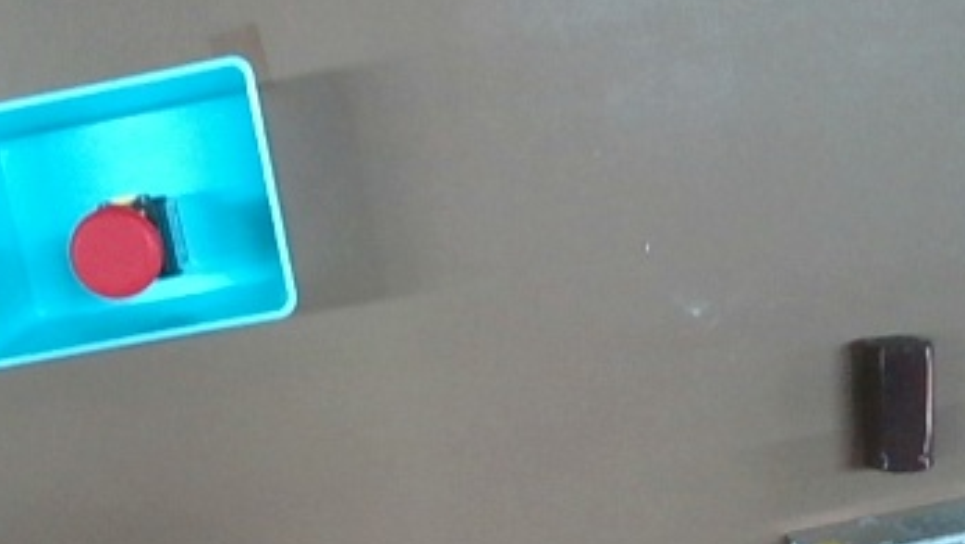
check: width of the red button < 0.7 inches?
nope
